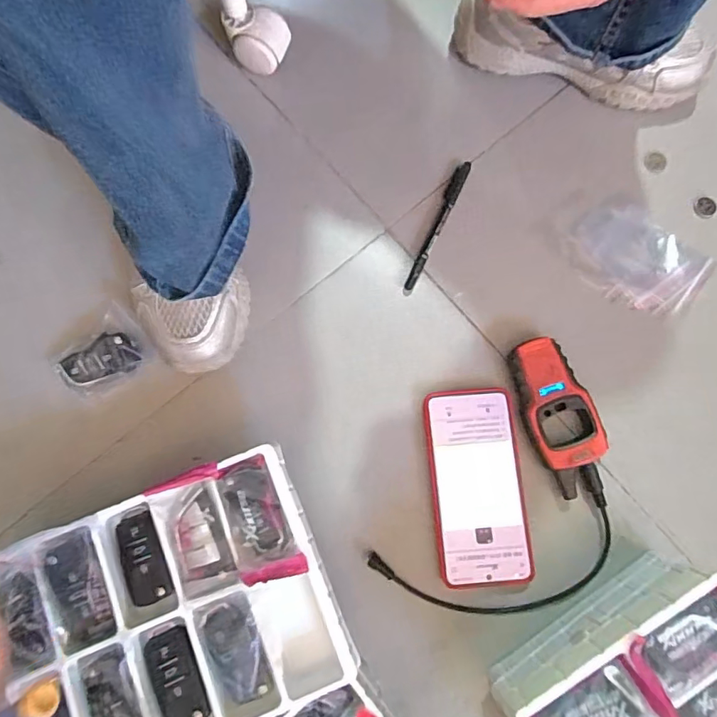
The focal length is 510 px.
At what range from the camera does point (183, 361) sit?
0.428 m

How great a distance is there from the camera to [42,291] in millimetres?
483

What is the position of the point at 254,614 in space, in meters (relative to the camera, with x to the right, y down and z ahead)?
(-0.074, 0.181, 0.358)

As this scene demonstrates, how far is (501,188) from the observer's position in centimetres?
49.5

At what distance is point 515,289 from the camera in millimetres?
478

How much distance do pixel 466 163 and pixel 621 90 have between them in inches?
6.36

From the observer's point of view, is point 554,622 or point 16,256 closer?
point 554,622

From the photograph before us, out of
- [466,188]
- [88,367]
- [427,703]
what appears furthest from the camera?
[466,188]

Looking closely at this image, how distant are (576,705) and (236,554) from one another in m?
0.248

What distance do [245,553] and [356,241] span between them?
294mm

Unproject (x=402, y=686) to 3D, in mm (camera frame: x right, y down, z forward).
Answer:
(35, 262, 405)

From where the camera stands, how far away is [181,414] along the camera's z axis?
0.456m

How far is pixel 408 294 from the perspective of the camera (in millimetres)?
477

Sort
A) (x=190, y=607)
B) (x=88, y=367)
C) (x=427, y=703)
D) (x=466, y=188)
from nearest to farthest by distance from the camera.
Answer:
(x=190, y=607), (x=427, y=703), (x=88, y=367), (x=466, y=188)

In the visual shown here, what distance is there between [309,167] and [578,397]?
0.336 meters

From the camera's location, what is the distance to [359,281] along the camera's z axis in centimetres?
48.6

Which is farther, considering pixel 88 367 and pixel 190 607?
pixel 88 367

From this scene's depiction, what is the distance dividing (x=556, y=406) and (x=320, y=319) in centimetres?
22.6

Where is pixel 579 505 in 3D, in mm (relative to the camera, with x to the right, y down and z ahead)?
(190, 126, 436)

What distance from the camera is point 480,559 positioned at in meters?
0.420

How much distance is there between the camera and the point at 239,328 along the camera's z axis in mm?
450

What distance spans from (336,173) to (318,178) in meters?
0.018
